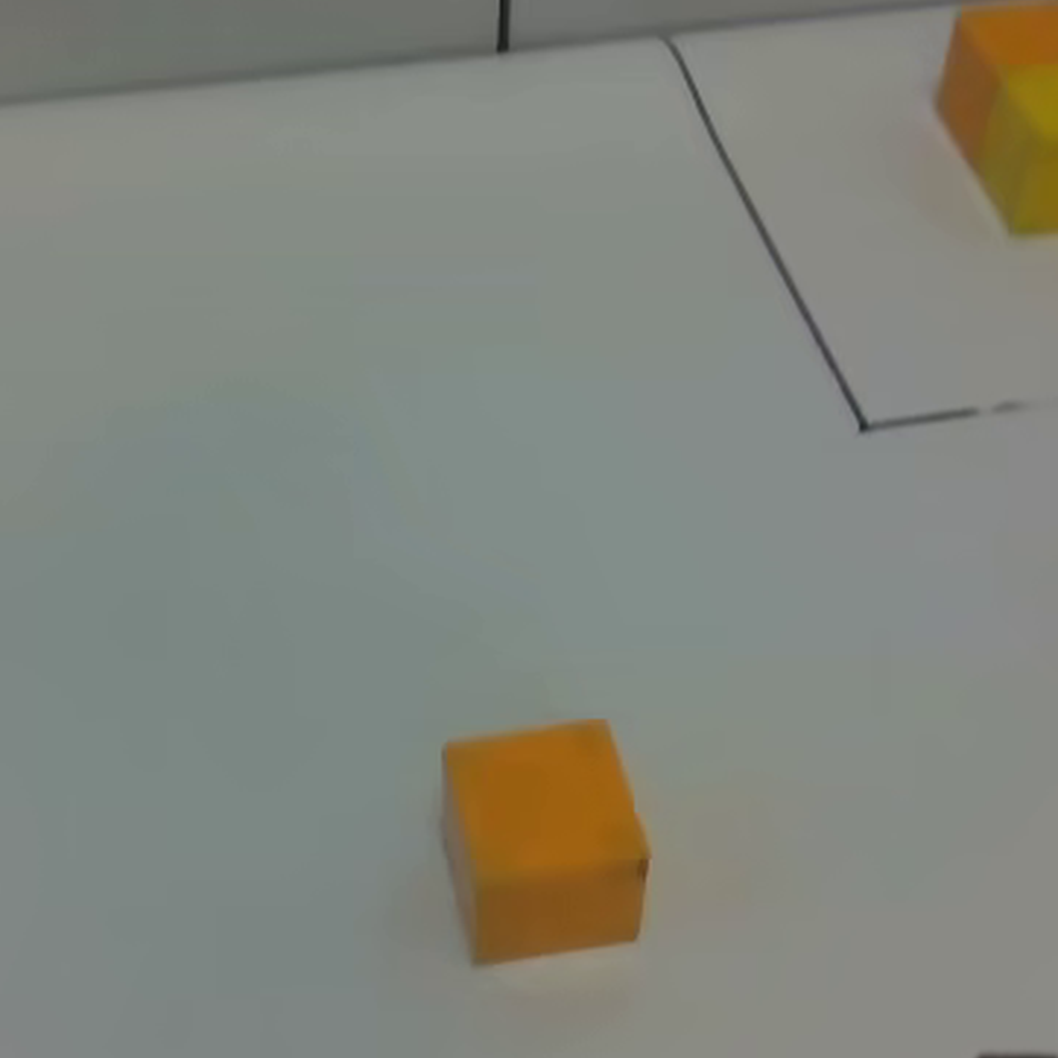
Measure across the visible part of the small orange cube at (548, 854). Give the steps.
True size ≈ 5.4 cm
Opposite edges: (528, 730), (565, 952)
Size in pixels = √((565 - 528)² + (952 - 730)²) = 225 px
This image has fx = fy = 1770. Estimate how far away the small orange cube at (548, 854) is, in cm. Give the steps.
Distance = focal length × true size / size in pixels = 1770 × 5.4 / 225 = 42.5 cm
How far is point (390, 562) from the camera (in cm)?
52.3
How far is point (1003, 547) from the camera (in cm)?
51.5
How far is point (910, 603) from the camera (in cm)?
50.2
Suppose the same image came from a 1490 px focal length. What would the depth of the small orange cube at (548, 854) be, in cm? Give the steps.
Distance = focal length × true size / size in pixels = 1490 × 5.4 / 225 = 35.8 cm
